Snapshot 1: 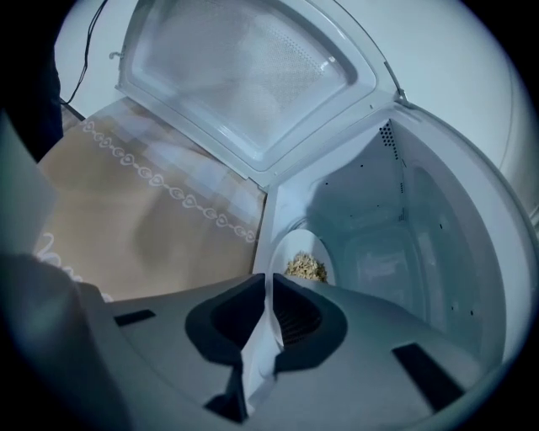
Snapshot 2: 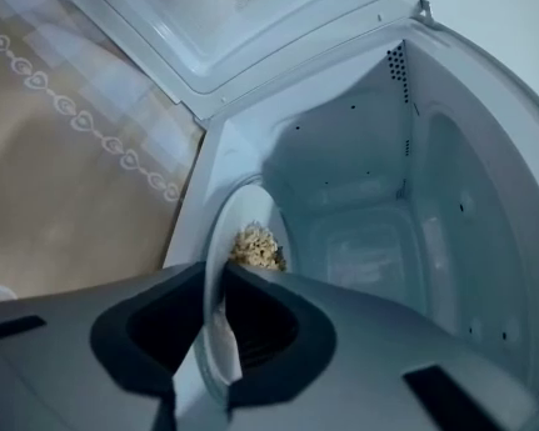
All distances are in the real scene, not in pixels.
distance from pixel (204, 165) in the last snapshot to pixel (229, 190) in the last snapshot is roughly 3.2 centimeters
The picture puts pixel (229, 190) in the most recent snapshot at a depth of 16.7 centimeters.
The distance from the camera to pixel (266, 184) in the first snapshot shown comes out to 21.3 centimeters.
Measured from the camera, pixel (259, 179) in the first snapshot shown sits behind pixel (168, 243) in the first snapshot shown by 9.3 centimeters.
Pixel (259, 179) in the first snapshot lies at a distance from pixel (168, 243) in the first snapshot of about 16.1 centimeters.
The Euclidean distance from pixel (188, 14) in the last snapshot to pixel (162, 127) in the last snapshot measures 10.8 centimeters.
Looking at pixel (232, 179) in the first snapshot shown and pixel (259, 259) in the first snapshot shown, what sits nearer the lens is pixel (259, 259) in the first snapshot shown.
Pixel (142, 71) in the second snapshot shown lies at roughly 12.1 centimeters from the camera.
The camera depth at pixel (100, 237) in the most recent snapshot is 10.4 centimeters.
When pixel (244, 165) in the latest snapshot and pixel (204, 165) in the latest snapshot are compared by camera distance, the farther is pixel (244, 165) in the latest snapshot.
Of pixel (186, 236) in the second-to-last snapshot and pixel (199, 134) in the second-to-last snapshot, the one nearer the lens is pixel (186, 236) in the second-to-last snapshot.
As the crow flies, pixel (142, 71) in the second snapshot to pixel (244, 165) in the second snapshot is 14.7 centimeters.
